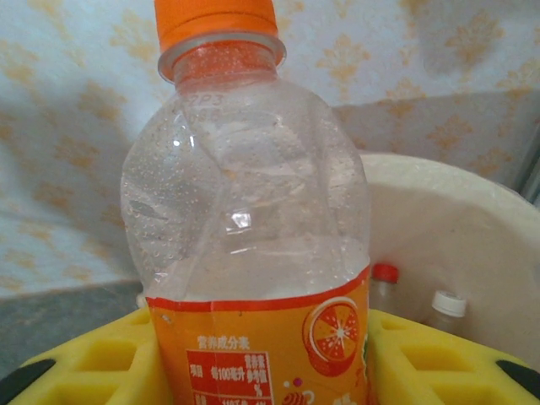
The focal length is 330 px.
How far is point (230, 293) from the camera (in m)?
0.06
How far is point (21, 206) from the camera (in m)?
0.49
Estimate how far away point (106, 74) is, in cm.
36.7
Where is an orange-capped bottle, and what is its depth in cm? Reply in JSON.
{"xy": [246, 202], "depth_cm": 6.4}
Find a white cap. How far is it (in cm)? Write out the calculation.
Location: (447, 303)
Opposite edges: (445, 314), (453, 294)
Apparent span = √((453 - 445)² + (314 - 294)²) = 22 px
True span ≈ 2.2 cm
Depth = focal length · true span / apparent span = 330 · 2.2 / 22 = 33.0 cm
